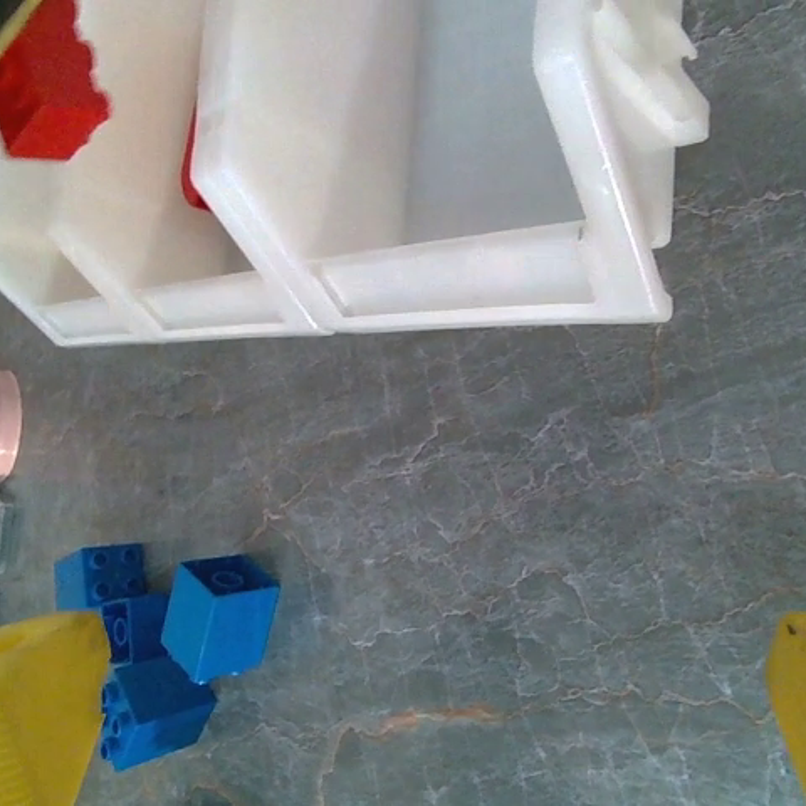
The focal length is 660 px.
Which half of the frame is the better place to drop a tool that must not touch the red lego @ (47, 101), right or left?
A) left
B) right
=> B) right
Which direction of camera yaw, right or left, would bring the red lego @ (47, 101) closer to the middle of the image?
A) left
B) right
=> A) left
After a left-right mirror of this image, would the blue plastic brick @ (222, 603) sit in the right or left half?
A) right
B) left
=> A) right
